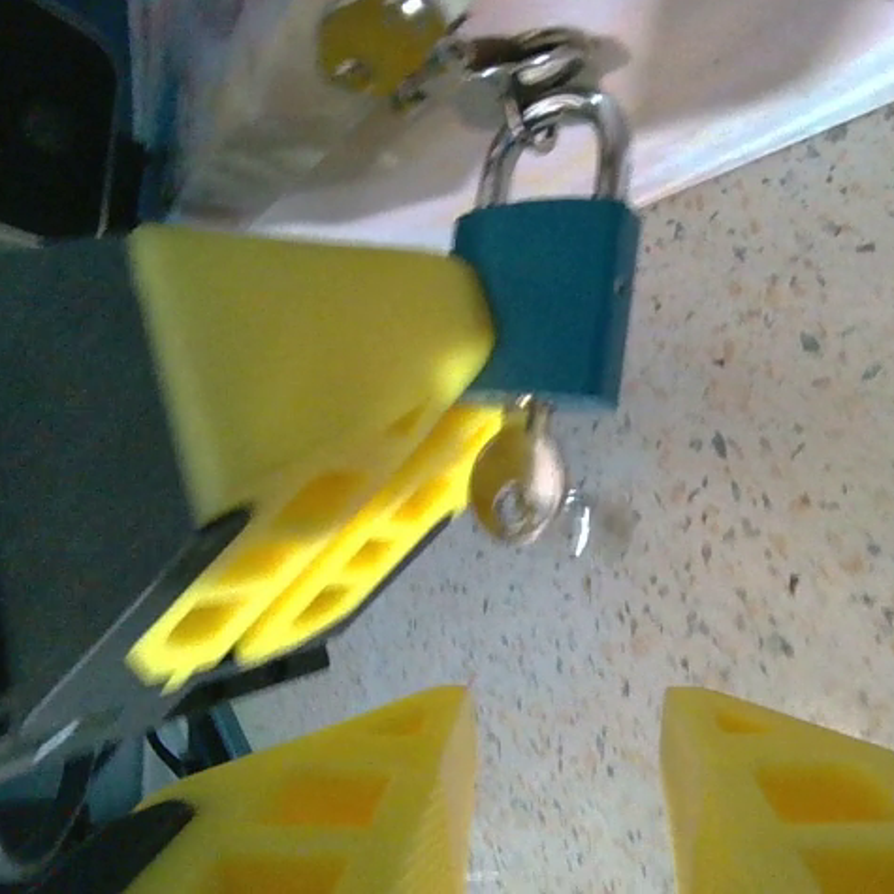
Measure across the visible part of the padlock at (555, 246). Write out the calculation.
Physical span: about 2.2 cm
Opposite edges: (457, 234), (634, 256)
Span in the image = sqrt((634 - 457)^2 + (256 - 234)^2) = 178 px
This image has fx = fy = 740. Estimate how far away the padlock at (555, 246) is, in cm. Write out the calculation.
Distance from the camera = focal length * physical span / span in the image = 740 * 2.2 / 178 = 9.1 cm
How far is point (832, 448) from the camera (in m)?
0.123
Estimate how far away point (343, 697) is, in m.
0.296
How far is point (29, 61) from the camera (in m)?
0.127
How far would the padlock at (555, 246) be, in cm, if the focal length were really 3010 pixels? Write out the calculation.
Distance from the camera = focal length * physical span / span in the image = 3010 * 2.2 / 178 = 37.2 cm
